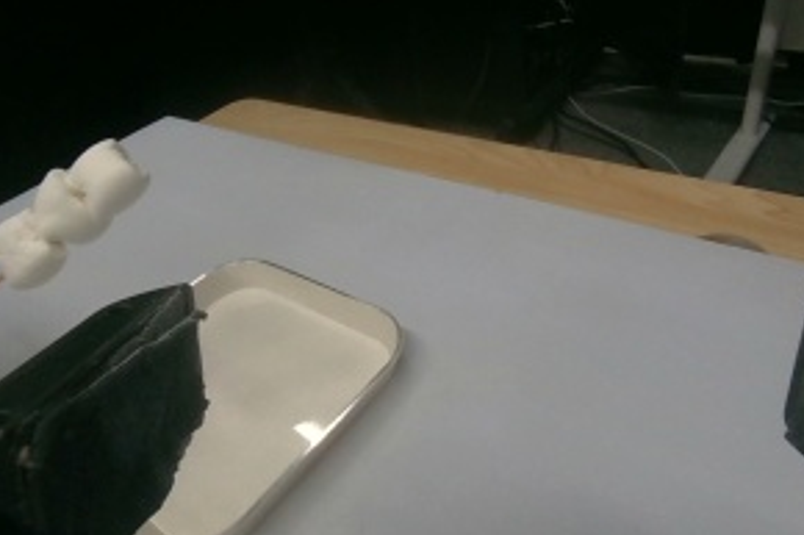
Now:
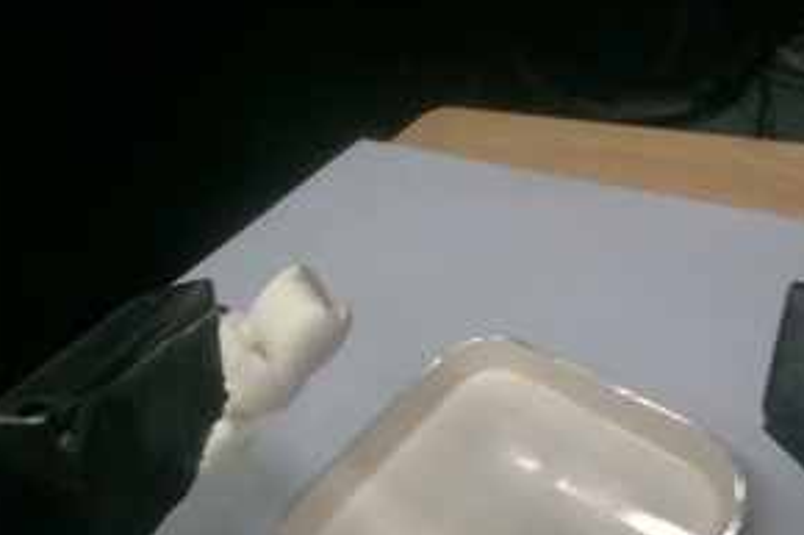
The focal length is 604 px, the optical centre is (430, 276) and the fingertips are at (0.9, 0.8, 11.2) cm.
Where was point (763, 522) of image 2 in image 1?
[412, 374]
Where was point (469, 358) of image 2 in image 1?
[228, 278]
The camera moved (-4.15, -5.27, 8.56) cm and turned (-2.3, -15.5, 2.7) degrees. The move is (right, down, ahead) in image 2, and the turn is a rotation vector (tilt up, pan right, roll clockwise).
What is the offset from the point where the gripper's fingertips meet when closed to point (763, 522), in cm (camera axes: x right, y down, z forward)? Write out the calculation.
Same point in image 1: (412, 374)
Lens distortion: small
With the camera's turn undone = (412, 374) rotated by (2.3, 15.5, -2.7) degrees = (582, 349)
Disparity in x = 582 - 763 = -181 px
Pixels from centre = 582 - 430 = 152 px
Depth = (focal length × move right - pixels from centre × move ahead) / disparity = (604 × (-4.15) - 152 × 8.56) / (-181) = (-2506.6 - 1301.12) / (-181) = -3807.72 / (-181) = 21.0 cm
Right of the camera ≈ 11.7 cm
Down from the camera ≈ 8.7 cm
From the fingertips = (right, down, depth) - fingertips = (11.7, 8.7, 21.0) - (0.9, 0.8, 11.2) = (10.8, 7.9, 9.8) cm
Would closing now pinch that exact spot? no
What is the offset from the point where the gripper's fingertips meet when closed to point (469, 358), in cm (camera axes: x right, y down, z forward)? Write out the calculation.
Same point in image 1: (228, 278)
Lens distortion: small
With the camera's turn undone = (228, 278) rotated by (2.3, 15.5, -2.7) degrees = (398, 259)
Disparity in y = 259 - 358 = -99 px
Pixels from centre = 259 - 276 = -17 px
Depth = (focal length × move down - pixels from centre × move ahead) / disparity = (604 × (-5.27) - (-17) × 8.56) / (-99) = (-3183.08 - (-145.52)) / (-99) = -3037.56 / (-99) = 30.7 cm
Right of the camera = (x - centre x) × depth / focal length = (469 - 430) × 30.7 / 604 = 2.0 cm
Down from the camera = (y - centre y) × depth / focal length = (358 - 276) × 30.7 / 604 = 4.2 cm
From the fingertips = (right, down, depth) - fingertips = (2.0, 4.2, 30.7) - (0.9, 0.8, 11.2) = (1.1, 3.4, 19.5) cm
Would closing now pinch that exact spot? no
